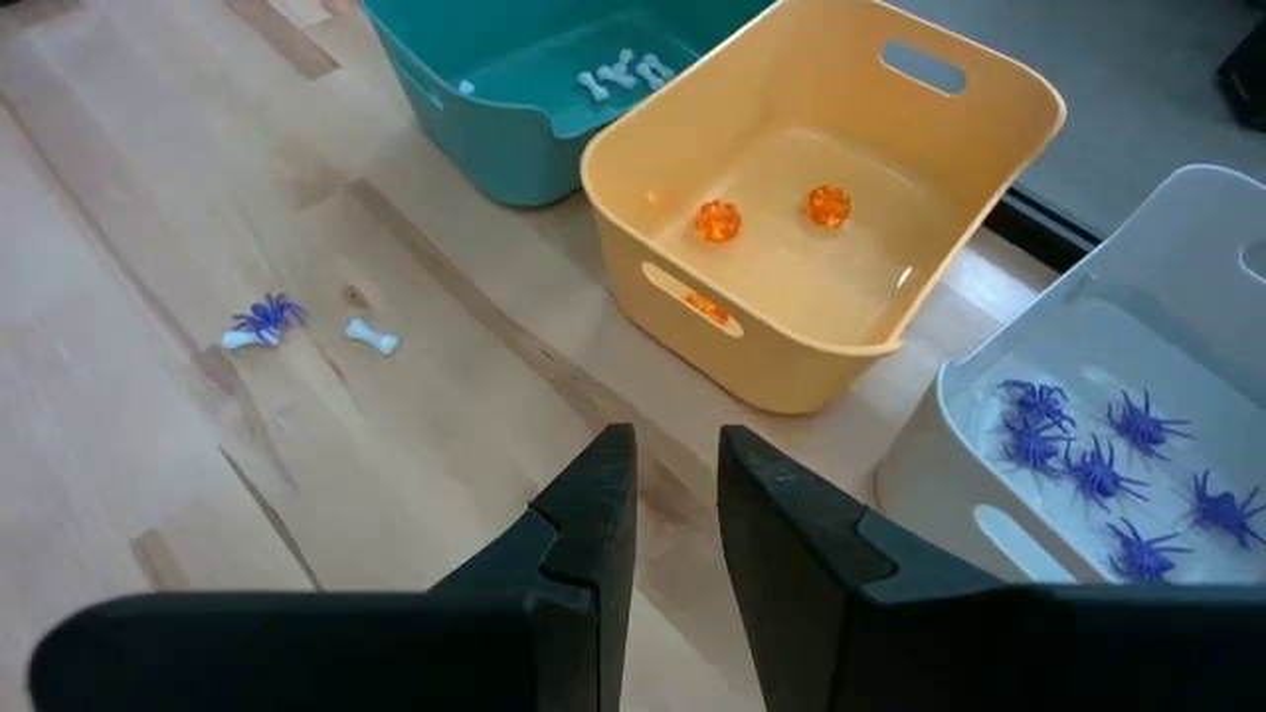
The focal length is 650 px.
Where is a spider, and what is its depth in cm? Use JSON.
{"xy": [1144, 432], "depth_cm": 28.2}
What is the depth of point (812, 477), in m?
0.085
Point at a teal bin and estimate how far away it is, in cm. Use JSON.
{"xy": [507, 50], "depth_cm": 40.2}
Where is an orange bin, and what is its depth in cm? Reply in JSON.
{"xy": [845, 97], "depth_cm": 35.7}
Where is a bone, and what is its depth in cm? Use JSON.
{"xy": [359, 333], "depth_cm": 29.7}
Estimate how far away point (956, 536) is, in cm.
22.2
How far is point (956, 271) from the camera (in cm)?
33.5
